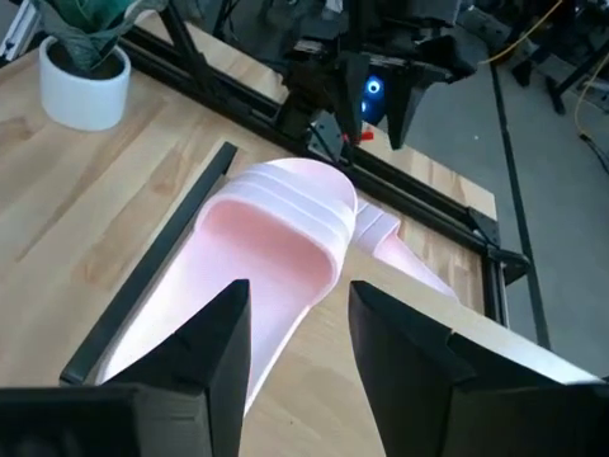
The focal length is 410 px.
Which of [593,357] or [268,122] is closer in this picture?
[268,122]

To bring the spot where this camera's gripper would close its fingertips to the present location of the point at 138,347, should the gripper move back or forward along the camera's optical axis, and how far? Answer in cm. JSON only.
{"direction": "forward", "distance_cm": 9.4}

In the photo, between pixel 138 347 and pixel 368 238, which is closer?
pixel 138 347

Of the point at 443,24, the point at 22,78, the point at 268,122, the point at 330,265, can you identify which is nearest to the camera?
the point at 330,265

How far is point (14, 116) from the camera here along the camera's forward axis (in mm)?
456

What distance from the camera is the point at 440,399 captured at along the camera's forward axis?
2.45 inches

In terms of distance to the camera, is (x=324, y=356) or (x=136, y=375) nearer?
(x=136, y=375)

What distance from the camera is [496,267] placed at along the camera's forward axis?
2.181 feet

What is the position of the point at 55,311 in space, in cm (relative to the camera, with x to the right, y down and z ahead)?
(-22.8, 7.6, 35.7)

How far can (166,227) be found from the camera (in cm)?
25.6

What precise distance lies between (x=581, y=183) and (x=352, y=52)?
11.840ft

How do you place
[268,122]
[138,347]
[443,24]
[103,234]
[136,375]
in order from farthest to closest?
[268,122] > [103,234] > [443,24] > [138,347] > [136,375]

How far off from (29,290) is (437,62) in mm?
424

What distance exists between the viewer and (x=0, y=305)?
34.0cm

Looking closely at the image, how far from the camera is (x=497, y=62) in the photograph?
418.2 cm

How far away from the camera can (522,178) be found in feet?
9.664

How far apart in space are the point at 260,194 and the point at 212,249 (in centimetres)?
4.6

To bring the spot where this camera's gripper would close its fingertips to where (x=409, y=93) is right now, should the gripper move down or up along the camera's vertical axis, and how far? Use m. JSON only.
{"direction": "up", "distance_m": 0.140}

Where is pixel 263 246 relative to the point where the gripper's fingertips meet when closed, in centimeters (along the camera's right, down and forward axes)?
(-2.8, -0.6, 15.3)

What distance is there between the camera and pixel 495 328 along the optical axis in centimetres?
37.3

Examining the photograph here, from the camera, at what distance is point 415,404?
7.0 centimetres

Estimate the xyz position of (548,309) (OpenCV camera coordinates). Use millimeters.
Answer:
(1244, 412, 2207)

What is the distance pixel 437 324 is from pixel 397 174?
0.629m

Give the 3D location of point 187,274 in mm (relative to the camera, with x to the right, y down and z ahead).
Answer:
(-70, 27, 239)

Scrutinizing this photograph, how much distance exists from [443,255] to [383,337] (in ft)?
1.958

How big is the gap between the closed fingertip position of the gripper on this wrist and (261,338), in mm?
140

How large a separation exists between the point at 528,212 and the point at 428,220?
2.371 m
